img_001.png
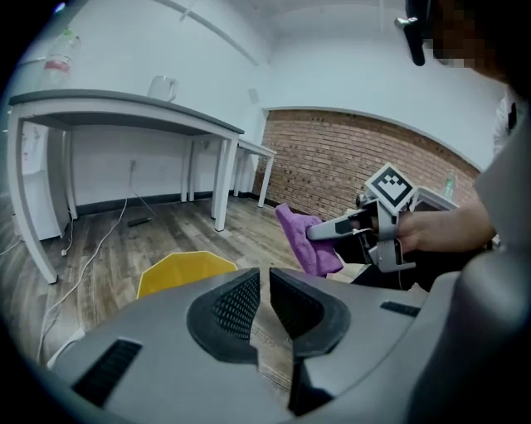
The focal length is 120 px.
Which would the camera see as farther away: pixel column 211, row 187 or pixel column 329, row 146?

pixel column 211, row 187

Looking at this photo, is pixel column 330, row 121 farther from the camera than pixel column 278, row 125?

no

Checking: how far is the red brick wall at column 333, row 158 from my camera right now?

4.3 feet

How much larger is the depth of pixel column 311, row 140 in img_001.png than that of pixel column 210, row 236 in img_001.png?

1.9 feet

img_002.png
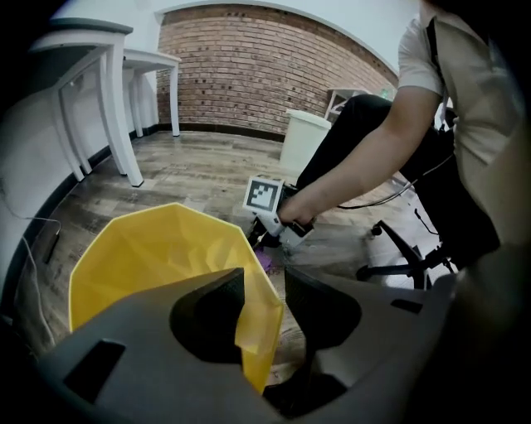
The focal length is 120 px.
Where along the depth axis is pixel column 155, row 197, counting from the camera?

1.5 feet

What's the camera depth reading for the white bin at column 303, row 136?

2.5 feet

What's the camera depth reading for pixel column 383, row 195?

3.6 feet

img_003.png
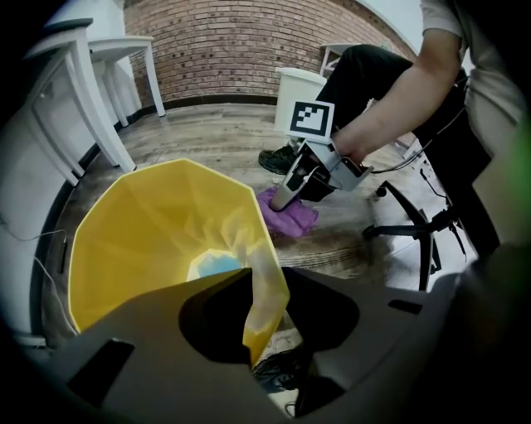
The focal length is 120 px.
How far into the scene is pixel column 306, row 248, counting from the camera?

1.3 feet

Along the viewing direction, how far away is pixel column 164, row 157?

1.7 feet

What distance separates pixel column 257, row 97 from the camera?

3.4 feet

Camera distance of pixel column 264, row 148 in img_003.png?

2.1 feet

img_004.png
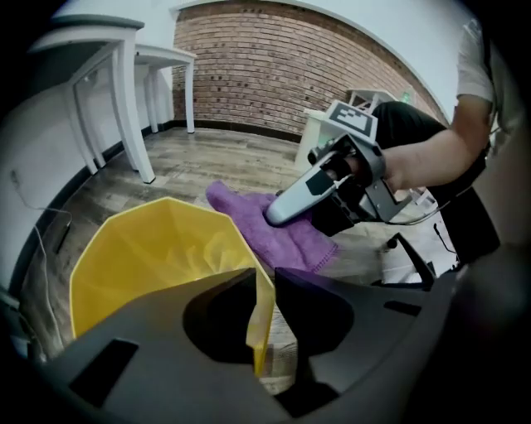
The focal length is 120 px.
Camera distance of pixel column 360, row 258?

1.5 feet

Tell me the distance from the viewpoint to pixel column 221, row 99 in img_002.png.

3.3 feet

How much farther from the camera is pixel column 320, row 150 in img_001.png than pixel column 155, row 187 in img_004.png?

2.9 feet

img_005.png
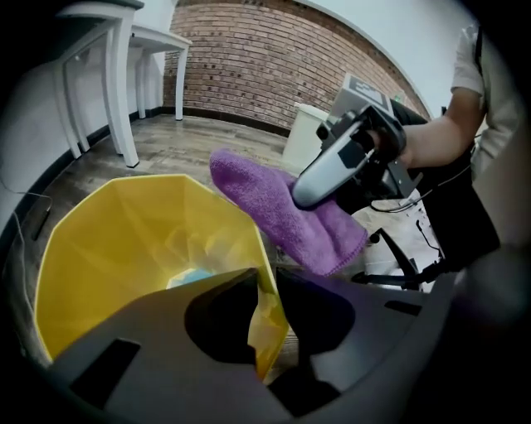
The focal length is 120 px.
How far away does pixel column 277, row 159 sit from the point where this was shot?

2.9 feet

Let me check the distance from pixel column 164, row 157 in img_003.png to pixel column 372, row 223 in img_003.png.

3.6 feet

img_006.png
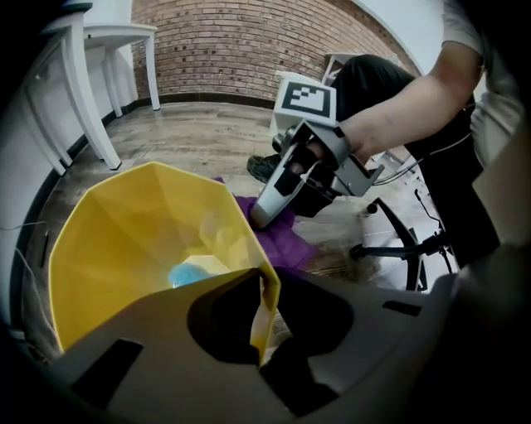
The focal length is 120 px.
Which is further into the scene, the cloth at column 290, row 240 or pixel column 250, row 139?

pixel column 250, row 139

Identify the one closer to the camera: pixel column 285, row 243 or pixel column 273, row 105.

pixel column 285, row 243

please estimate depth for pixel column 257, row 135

2.4 feet

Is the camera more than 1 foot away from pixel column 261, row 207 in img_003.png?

no

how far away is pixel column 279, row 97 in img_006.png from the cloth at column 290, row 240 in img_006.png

0.5 feet

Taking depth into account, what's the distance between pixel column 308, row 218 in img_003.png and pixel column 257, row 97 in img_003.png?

4.7 feet

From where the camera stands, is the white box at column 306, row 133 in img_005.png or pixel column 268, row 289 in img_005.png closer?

pixel column 268, row 289 in img_005.png

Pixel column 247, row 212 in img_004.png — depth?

0.4 feet

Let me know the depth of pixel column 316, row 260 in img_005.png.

0.3 feet

